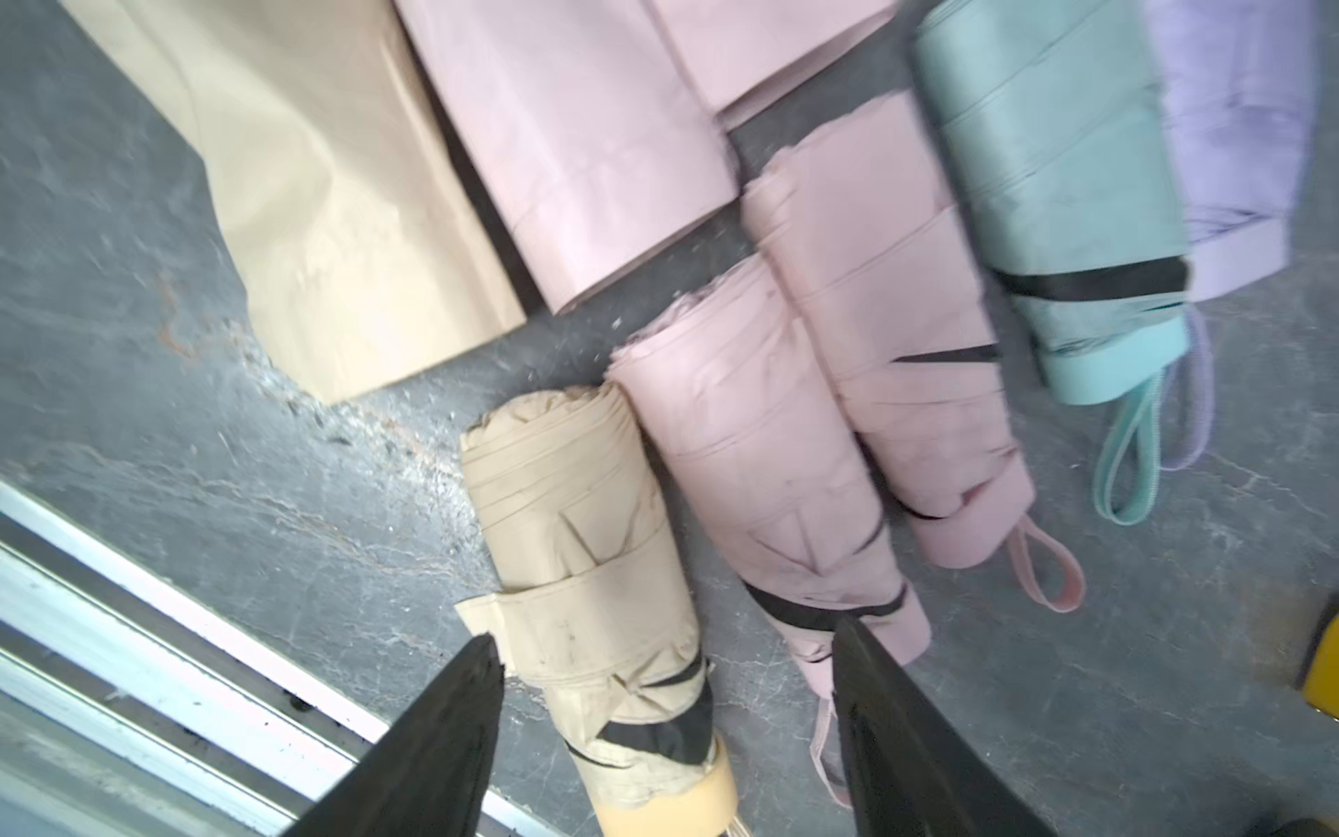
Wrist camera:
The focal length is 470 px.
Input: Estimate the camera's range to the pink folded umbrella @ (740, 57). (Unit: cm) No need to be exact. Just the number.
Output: 16
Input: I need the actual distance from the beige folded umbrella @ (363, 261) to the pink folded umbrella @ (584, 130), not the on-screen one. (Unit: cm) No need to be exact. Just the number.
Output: 7
